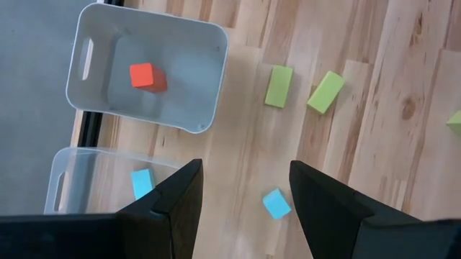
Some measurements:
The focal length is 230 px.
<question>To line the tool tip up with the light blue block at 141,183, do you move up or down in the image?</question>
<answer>Down.</answer>
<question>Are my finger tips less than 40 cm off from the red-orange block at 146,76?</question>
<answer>Yep.</answer>
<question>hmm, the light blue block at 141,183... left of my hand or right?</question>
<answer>Left.</answer>
